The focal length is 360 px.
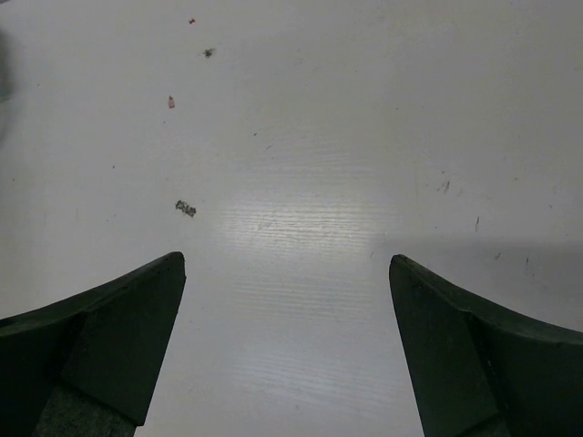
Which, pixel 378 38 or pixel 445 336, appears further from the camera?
pixel 378 38

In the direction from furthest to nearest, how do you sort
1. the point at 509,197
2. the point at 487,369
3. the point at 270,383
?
the point at 270,383
the point at 509,197
the point at 487,369

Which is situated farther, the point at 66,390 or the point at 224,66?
the point at 224,66

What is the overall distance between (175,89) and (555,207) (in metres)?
0.38

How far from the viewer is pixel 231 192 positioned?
36.4 centimetres

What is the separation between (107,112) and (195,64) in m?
0.14

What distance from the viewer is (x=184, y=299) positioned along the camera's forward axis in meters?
0.38

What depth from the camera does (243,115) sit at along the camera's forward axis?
36.1cm

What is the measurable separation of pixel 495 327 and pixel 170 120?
0.39 metres

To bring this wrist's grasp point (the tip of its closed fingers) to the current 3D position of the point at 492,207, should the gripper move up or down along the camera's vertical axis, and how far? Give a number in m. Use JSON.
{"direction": "up", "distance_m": 0.026}

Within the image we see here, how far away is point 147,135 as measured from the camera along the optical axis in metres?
0.41

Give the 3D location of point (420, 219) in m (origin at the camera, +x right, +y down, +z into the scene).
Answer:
(0.099, 0.003, 0.293)

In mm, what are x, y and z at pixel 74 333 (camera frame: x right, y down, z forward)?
(-49, 26, 78)

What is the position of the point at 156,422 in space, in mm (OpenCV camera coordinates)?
(-162, 234, 400)

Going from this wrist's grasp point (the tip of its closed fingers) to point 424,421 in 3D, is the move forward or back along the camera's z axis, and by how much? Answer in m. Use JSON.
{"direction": "back", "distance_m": 0.039}

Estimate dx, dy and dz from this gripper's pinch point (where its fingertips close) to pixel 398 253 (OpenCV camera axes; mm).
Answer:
(88, 12, 149)

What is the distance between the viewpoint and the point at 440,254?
0.938 ft

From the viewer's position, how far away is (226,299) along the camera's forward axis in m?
0.36

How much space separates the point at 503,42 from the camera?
10.69 inches

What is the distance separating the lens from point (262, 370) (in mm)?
346

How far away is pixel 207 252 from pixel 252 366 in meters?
0.12

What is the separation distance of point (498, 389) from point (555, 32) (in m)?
0.29

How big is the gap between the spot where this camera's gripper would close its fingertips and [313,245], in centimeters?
18.0

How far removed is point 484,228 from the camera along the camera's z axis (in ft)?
0.90

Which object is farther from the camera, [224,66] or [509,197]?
[224,66]

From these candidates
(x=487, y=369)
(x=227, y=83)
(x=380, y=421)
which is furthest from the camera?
(x=227, y=83)

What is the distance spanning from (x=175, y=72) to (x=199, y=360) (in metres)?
0.32
